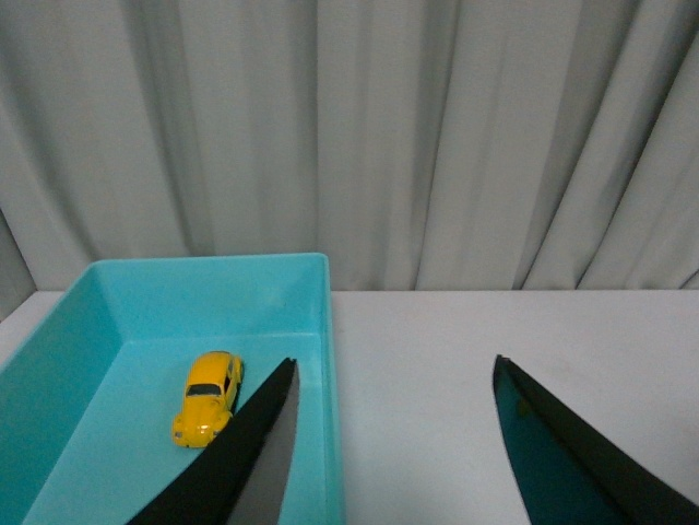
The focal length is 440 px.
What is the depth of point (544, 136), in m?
0.459
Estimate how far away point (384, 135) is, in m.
0.449
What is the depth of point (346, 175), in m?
0.475
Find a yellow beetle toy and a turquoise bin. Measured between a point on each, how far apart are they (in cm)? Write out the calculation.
Yellow beetle toy: pixel (205, 399), depth ≈ 36.9 cm
Turquoise bin: pixel (308, 270), depth ≈ 46.0 cm
Difference in the image plane ≈ 13.5 cm
Depth difference = 46.0 - 36.9 = 9.1 cm
Straight-line distance = √(difference in the image plane² + depth difference²) = √(13.5² + 9.1²) = 16.3 cm
